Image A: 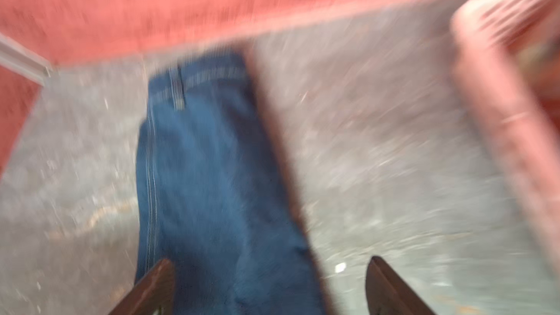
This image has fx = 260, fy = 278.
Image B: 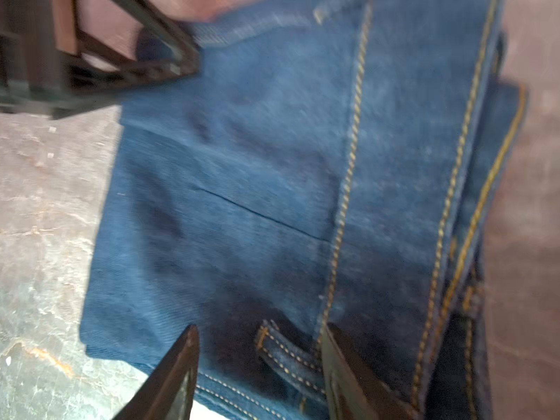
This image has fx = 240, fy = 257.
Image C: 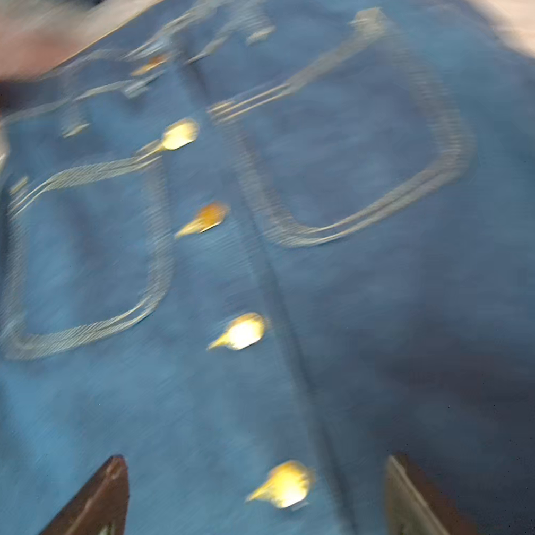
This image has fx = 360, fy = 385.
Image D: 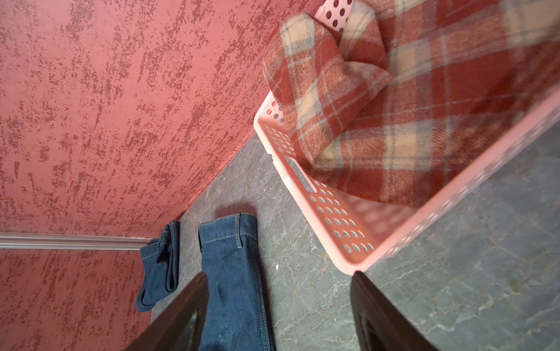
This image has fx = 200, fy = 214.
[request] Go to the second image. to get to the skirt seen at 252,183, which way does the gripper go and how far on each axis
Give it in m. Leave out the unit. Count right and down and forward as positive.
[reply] [0.000, -0.041, 0.054]
